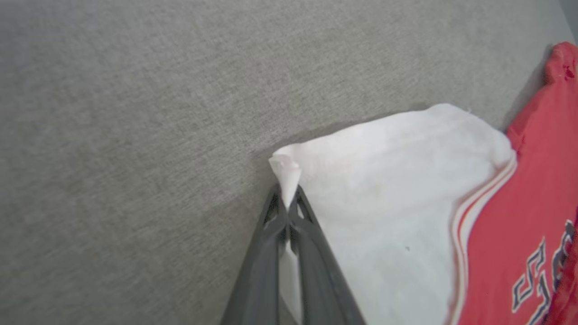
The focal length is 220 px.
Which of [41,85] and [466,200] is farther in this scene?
[466,200]

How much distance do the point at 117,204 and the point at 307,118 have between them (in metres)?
0.104

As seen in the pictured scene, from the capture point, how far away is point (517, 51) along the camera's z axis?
0.743ft

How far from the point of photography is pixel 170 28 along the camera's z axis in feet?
0.363

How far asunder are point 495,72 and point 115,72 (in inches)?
11.64

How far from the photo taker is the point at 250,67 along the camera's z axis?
0.126 metres

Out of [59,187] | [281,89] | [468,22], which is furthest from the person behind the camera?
[468,22]

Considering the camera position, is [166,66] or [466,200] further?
[466,200]

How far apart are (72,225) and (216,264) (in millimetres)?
64

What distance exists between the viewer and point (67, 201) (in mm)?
92

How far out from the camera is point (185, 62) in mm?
115

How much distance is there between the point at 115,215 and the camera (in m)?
0.096

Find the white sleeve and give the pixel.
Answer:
(385,174)

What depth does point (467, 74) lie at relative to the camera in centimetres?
18.6

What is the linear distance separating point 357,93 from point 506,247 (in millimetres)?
165

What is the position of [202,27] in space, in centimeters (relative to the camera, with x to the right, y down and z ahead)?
(-4.6, -6.8, 11.7)

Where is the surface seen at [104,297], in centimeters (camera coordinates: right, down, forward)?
(-7.9, 6.2, 9.1)

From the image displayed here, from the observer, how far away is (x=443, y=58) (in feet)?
0.588
